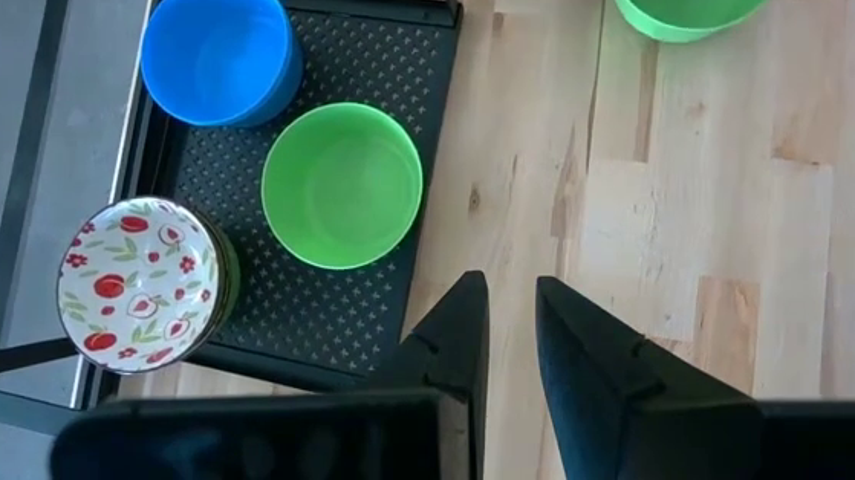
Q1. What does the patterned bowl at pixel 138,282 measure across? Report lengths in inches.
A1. 4.8 in

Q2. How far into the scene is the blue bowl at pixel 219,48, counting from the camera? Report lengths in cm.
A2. 40.9 cm

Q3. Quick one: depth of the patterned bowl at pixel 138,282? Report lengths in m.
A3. 0.378 m

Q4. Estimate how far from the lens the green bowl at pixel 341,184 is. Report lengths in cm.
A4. 39.0 cm

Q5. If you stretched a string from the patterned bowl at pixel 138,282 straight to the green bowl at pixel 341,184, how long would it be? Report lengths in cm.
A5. 17.3 cm

